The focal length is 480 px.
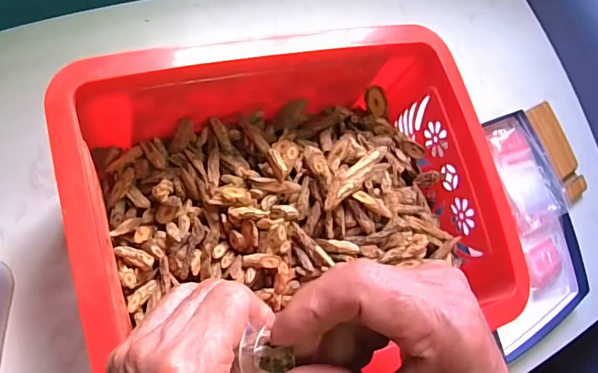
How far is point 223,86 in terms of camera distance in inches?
12.53

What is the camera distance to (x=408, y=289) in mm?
169

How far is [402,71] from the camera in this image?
397mm

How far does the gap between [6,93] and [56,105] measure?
17.8cm

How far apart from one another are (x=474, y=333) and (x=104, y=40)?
1.323ft

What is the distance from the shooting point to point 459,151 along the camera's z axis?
1.177ft

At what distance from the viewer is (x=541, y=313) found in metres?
0.485

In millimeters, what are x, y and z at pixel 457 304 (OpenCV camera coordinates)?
(62, 42, 170)

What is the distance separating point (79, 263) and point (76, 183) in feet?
0.149

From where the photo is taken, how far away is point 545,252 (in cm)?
50.1

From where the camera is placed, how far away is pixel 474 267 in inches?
14.14

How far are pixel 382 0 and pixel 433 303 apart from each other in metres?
0.468

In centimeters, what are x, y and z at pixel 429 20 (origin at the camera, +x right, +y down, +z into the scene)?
(17.4, -20.3, 56.1)

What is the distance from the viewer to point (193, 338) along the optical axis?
7.02 inches

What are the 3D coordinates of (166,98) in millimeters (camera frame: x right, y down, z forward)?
(-87, -60, 307)

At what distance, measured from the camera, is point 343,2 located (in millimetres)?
525
